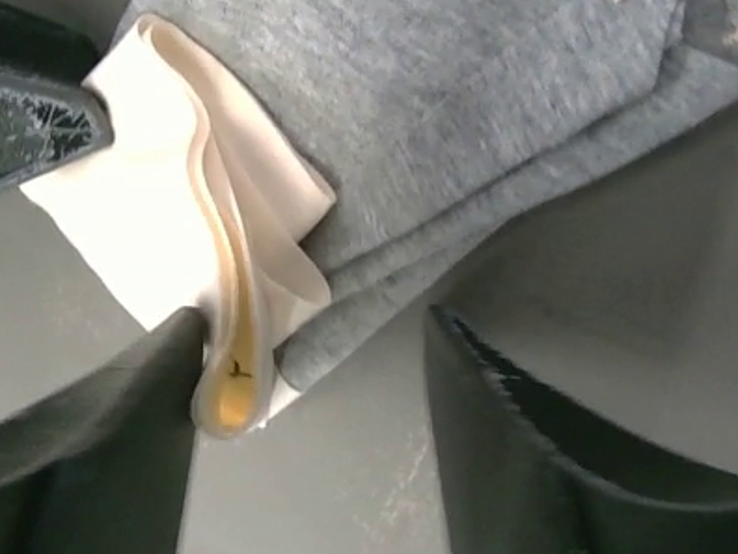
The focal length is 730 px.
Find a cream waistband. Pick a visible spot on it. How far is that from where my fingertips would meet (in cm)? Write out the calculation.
Where the fingertips would meet: at (315, 322), depth ≈ 14.9 cm
Cream waistband: at (191, 215), depth ≈ 14.5 cm
Forward = object depth - fingertip depth = 14.5 - 14.9 = -0.4 cm
Right of the fingertips ≈ -2.4 cm
Down from the fingertips ≈ -2.2 cm
Total distance = √(forward² + right² + down²) = √((-0.4)² + (-2.4)² + (-2.2)²) = 3.3 cm
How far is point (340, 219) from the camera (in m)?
0.14
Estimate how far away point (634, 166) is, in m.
0.12
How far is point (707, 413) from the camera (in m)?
0.13
